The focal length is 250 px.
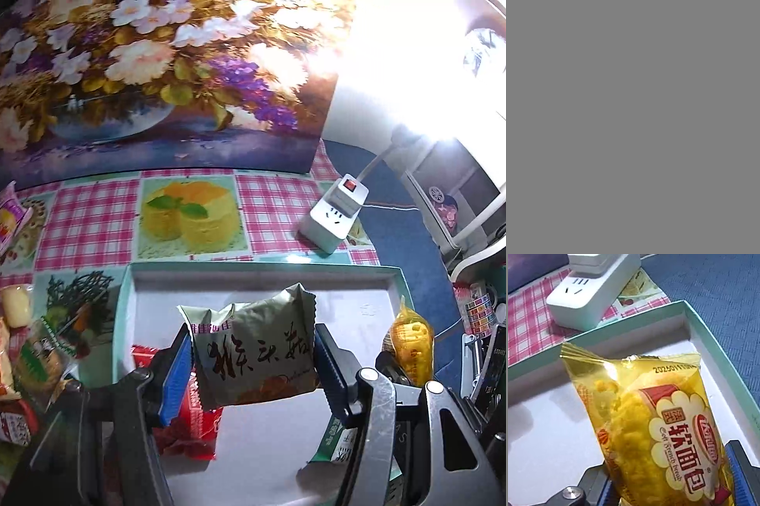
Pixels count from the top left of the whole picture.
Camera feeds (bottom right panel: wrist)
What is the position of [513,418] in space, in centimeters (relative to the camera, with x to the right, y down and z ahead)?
(-10.4, 3.2, 19.7)

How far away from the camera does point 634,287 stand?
0.25 m

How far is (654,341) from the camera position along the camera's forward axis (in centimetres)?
20.2

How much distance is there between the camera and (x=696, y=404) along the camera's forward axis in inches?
3.86

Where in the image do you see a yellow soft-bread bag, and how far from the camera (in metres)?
(665, 451), 0.085 metres

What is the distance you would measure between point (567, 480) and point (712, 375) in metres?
0.13

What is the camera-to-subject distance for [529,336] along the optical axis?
0.24 m

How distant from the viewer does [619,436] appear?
0.288 ft

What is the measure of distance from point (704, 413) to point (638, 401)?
2.9cm

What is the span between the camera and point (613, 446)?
89mm

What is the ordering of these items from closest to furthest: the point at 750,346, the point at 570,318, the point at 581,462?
the point at 581,462 → the point at 750,346 → the point at 570,318

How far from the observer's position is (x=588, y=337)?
0.19 m

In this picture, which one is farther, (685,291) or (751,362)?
(685,291)

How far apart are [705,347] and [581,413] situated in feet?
0.34

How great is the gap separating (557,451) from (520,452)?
3.6 cm

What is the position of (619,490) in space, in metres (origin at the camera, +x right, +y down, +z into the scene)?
(-0.006, 0.042, 0.089)

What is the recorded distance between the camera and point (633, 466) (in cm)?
8.5

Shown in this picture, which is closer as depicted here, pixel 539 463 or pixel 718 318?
pixel 539 463
